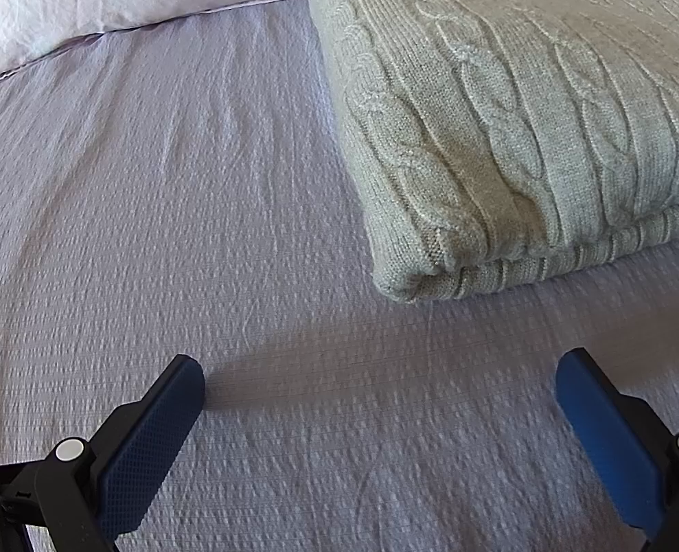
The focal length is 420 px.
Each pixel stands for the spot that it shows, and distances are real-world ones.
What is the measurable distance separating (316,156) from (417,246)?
0.274 ft

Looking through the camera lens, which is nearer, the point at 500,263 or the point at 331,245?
the point at 500,263

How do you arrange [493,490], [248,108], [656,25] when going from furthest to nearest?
[248,108] > [656,25] > [493,490]

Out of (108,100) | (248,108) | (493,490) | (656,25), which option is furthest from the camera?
(108,100)

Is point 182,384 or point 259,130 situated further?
point 259,130

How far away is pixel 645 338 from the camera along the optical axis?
0.362 feet

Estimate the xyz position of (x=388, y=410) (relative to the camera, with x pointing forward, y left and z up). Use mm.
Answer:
(110, -13, -36)

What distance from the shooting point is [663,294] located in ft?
0.383

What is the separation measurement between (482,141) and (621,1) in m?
0.135

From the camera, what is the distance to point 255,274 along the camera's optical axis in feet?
0.453

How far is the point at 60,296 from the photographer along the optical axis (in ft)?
0.460

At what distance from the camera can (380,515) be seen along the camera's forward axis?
0.313ft

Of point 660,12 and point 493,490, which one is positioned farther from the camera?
point 660,12

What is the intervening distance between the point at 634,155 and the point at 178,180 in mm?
165

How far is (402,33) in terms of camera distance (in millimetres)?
104

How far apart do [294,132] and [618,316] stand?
146 mm

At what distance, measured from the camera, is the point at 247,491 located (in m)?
0.101

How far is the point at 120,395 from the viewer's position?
119 millimetres

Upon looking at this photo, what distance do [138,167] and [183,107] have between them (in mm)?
43

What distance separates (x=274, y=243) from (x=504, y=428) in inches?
3.68

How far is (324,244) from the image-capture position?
14.1 cm

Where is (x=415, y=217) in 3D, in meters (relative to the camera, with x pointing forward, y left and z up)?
(0.098, -0.018, 0.014)

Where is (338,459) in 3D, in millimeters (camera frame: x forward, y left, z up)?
(104, 1, -48)
